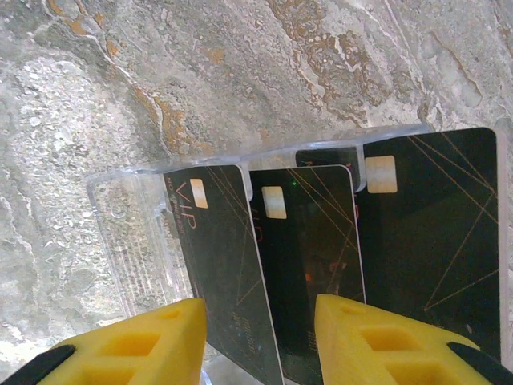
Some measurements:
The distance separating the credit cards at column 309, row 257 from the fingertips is 2 centimetres.
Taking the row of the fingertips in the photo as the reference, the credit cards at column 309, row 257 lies above it.
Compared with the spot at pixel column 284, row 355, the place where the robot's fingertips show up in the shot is higher.
